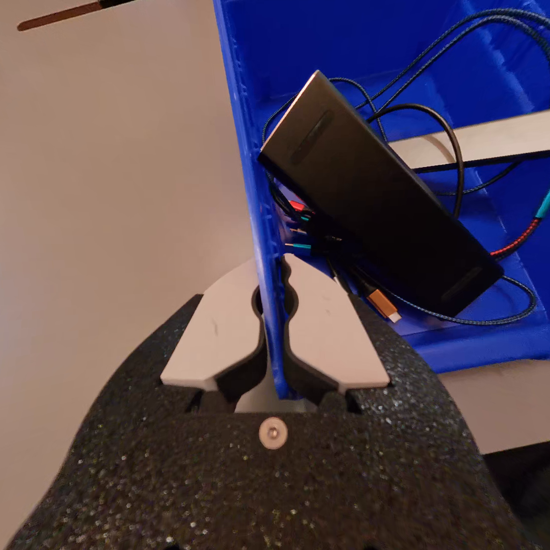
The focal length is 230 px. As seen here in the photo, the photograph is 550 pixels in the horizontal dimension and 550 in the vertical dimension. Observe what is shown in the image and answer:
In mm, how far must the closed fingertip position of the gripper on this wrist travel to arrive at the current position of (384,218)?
69

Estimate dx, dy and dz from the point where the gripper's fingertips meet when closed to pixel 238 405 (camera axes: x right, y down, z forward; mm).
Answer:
(-28, 110, 34)

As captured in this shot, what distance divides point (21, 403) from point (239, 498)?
262 mm

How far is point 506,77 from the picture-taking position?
169 millimetres

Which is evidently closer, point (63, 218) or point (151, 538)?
point (151, 538)

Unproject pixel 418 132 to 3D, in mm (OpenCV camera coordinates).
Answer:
(138, -137, 222)

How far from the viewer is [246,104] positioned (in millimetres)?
146

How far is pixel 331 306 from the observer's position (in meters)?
0.088

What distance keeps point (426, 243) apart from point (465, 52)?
7.50 inches

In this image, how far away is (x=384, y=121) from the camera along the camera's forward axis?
0.751ft

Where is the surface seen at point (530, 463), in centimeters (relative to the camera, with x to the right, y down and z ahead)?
(20.8, 15.3, 18.8)

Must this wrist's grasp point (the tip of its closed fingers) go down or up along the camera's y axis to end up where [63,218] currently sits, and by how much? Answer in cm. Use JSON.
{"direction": "up", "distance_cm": 4.7}

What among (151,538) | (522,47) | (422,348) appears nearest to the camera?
(151,538)

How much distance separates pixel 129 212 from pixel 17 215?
0.405 feet

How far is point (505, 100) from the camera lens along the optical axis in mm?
173

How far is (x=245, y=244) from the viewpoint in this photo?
0.212m

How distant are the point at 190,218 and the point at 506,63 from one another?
0.277 metres

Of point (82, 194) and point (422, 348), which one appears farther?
point (82, 194)

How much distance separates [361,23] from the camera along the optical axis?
200 millimetres

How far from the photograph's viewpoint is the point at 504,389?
6.46 inches

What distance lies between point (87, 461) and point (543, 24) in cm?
30.2

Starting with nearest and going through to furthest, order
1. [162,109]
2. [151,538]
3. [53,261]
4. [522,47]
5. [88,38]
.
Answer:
[151,538]
[522,47]
[53,261]
[162,109]
[88,38]

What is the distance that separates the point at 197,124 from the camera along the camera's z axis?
0.252 meters

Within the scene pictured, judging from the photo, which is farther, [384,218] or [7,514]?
[7,514]

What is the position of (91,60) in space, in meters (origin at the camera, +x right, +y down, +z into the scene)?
(-0.232, -0.272, 0.292)

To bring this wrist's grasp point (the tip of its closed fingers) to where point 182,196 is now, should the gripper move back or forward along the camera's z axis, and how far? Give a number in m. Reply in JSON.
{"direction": "forward", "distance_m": 0.087}

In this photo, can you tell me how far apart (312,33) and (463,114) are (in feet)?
0.495
